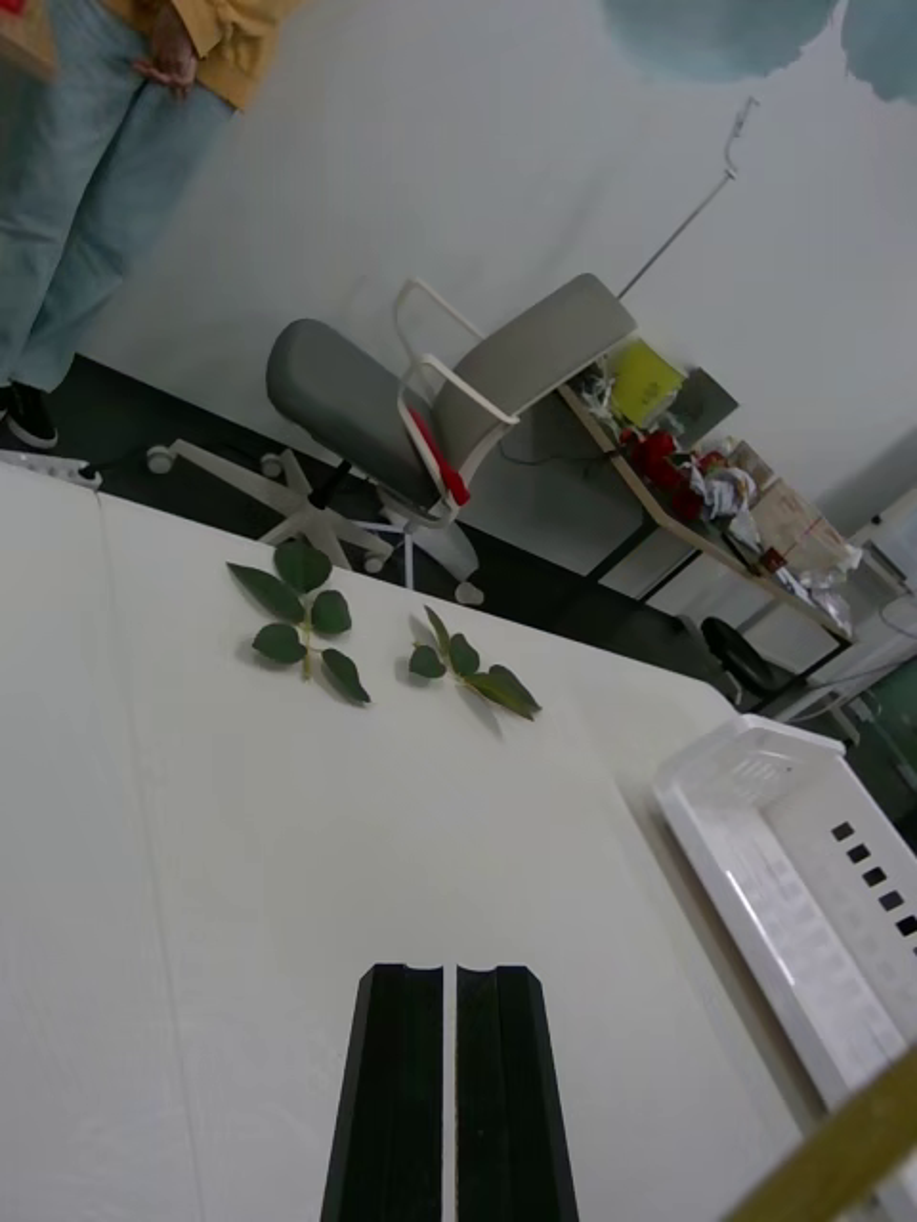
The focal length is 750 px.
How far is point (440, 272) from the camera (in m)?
1.995
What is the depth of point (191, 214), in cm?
170.2
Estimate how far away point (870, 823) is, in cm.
76.0
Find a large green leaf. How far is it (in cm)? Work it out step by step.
Location: (268, 592)
Edges: (237, 565), (302, 617)
Size in the image = √((302 - 237)² + (617 - 565)²) = 83 px
Real size ≈ 5.5 cm
Distance = focal length × real size / size in the image = 750 × 5.5 / 83 = 49.7 cm
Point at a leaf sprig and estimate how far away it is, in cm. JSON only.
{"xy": [467, 663], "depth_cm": 60.8}
